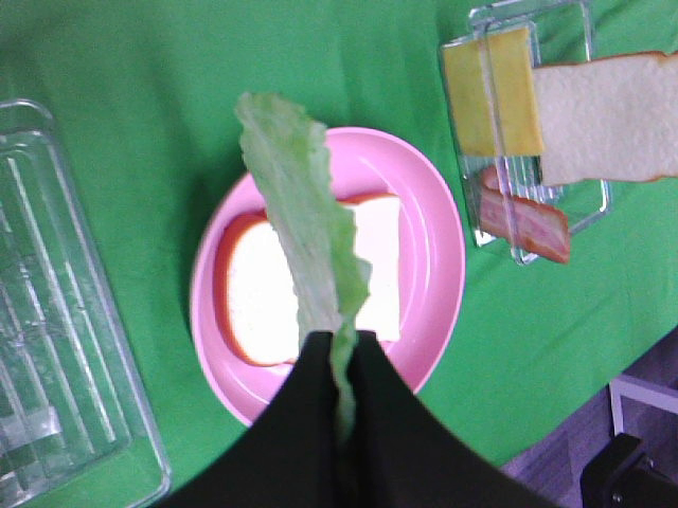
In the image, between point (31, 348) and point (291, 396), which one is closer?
point (291, 396)

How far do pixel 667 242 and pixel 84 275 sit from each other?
65.4 cm

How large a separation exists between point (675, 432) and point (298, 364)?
9.537 ft

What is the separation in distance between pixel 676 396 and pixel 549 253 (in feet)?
6.129

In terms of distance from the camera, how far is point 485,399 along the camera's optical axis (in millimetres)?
476

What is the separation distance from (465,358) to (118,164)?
0.322 metres

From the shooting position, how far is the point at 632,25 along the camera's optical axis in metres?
0.560

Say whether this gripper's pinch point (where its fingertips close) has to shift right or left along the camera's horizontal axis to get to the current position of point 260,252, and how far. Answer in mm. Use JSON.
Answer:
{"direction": "left", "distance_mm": 45}

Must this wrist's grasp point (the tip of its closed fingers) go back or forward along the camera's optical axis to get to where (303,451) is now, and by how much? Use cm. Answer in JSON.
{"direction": "back", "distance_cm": 4.9}

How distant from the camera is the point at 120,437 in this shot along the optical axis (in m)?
0.293

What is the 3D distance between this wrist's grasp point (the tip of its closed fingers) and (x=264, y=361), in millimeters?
206

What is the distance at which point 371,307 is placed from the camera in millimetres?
356

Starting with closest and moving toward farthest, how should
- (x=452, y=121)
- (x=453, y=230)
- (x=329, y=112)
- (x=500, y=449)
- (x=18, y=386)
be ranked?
(x=18, y=386)
(x=329, y=112)
(x=453, y=230)
(x=452, y=121)
(x=500, y=449)

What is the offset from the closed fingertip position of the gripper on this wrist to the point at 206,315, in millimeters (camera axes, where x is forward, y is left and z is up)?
(181, 75, -17)

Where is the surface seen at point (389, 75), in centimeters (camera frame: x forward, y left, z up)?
(37.9, -3.8, 11.2)

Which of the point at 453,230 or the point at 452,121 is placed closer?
the point at 453,230

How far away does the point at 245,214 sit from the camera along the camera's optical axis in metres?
0.311

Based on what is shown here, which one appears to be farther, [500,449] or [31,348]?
[500,449]

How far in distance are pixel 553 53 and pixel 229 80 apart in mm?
321

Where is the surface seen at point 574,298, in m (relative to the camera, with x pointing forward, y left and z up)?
(0.542, -0.244, -0.070)

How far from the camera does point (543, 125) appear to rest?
1.514ft

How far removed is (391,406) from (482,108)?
0.337 meters

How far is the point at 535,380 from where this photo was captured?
518 millimetres

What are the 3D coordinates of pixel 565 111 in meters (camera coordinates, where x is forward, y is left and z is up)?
(0.446, -0.193, 0.101)

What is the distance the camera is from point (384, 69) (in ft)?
1.230

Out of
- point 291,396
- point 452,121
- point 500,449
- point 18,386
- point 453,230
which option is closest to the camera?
point 291,396

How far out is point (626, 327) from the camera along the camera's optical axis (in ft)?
2.002
